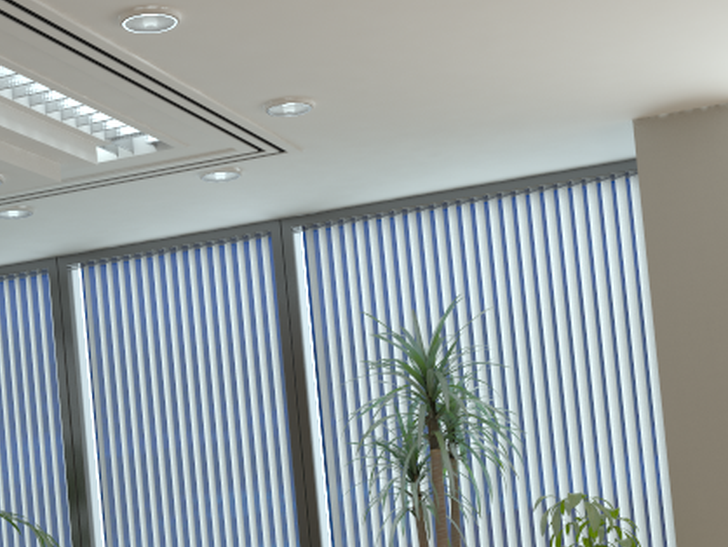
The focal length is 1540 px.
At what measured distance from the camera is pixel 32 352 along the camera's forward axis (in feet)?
32.3

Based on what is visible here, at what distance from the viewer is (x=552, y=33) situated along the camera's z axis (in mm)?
6311

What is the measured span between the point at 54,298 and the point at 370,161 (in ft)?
8.66

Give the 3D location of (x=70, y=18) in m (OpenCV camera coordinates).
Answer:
(-1.04, -0.89, 5.62)

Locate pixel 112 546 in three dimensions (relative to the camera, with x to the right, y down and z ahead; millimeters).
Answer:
(-1565, 1689, 9418)

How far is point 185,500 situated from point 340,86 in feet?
11.7

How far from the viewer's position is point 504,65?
666 cm

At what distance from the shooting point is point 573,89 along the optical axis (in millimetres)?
7128

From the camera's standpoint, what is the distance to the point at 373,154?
26.0 ft

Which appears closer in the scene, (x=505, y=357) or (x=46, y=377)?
(x=505, y=357)

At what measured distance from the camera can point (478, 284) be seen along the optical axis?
29.3ft

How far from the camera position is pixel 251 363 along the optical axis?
30.5 feet

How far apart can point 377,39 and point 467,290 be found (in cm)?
302

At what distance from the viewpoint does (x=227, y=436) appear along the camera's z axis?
9.34 m

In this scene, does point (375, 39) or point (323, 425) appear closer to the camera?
point (375, 39)

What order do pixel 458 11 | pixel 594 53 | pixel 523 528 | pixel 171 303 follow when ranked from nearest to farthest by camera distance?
pixel 458 11 < pixel 594 53 < pixel 523 528 < pixel 171 303

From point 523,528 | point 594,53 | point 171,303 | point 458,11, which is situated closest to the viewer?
point 458,11

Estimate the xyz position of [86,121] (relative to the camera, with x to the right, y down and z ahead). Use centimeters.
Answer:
(-123, -67, 696)

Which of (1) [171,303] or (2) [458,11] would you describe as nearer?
(2) [458,11]

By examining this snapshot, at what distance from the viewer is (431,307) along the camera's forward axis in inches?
354

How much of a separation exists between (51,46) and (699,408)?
3545 mm

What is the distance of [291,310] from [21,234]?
1.62 meters

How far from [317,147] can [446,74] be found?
1.17 m
